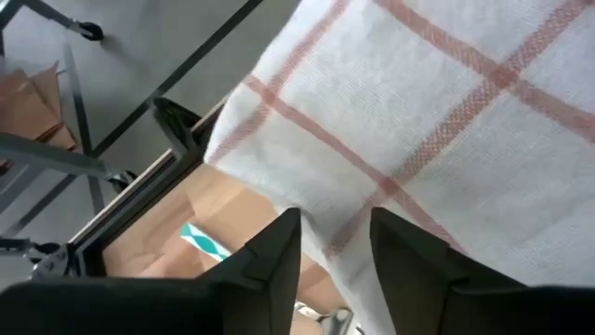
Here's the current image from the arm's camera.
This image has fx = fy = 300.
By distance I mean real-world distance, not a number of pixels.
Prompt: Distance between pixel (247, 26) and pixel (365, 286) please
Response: 1560mm

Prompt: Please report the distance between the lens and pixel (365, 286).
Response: 128mm

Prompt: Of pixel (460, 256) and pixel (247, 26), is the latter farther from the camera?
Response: yes

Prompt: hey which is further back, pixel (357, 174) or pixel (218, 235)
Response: pixel (218, 235)

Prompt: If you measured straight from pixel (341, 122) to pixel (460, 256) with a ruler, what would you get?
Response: 78mm

